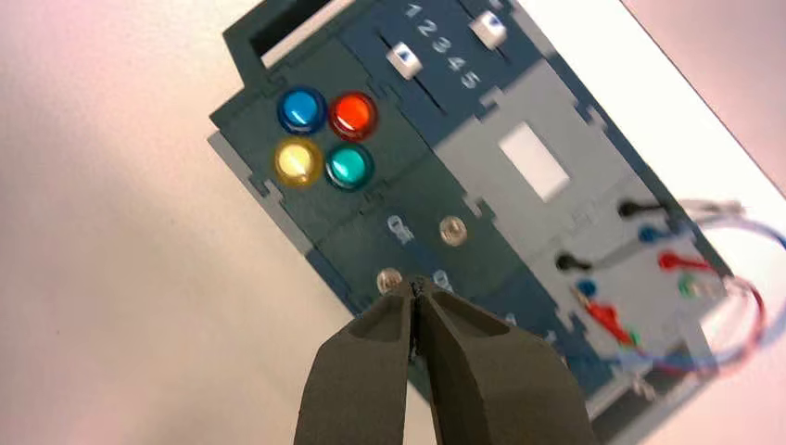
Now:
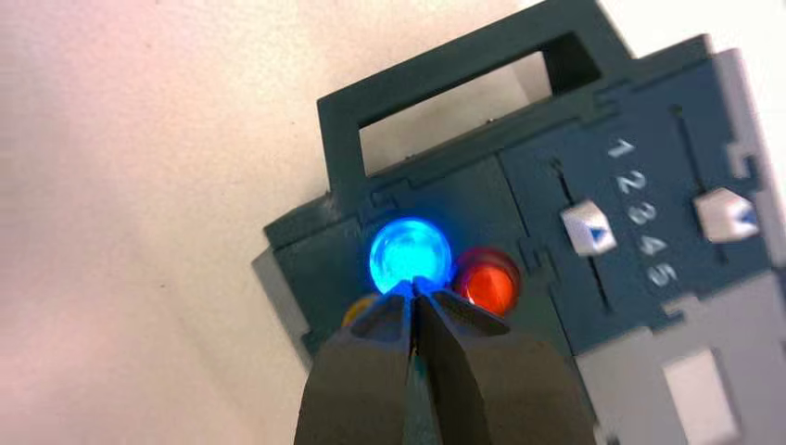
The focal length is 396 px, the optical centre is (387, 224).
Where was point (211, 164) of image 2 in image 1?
[186, 128]
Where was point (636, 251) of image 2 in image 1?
[447, 69]
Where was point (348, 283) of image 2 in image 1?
[269, 136]
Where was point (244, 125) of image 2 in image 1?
[201, 97]
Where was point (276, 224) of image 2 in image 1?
[216, 112]
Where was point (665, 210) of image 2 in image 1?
[456, 39]
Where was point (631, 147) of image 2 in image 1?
[420, 8]
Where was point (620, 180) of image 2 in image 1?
[420, 28]
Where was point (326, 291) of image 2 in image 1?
[257, 145]
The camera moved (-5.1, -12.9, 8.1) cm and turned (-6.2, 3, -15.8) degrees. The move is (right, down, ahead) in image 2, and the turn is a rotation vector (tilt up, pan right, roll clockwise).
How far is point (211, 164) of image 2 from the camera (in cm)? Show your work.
Match in image 1: (186, 128)
Lens distortion: small
Corrected for the turn = (186, 128) rotated by (6.2, -3, 15.8) degrees = (193, 20)
Shift in y = 20 − 164 = -144 px
Pixels from centre = 20 − 224 = -204 px
Depth = (focal length × move down − pixels from centre × move ahead) ÷ shift = (396 × (-12.9) − (-204) × 8.1) ÷ (-144) = (-5108.4 − (-1652.4)) ÷ (-144) = -3456 ÷ (-144) = 24.0 cm
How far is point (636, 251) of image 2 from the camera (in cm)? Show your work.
Match in image 1: (447, 69)
Lens distortion: small
Corrected for the turn = (447, 69) rotated by (6.2, -3, 15.8) degrees = (476, 40)
Shift in y = 40 − 251 = -211 px
Pixels from centre = 40 − 224 = -184 px
Depth = (focal length × move down − pixels from centre × move ahead) ÷ shift = (396 × (-12.9) − (-184) × 8.1) ÷ (-211) = (-5108.4 − (-1490.4)) ÷ (-211) = -3618 ÷ (-211) = 17.1 cm
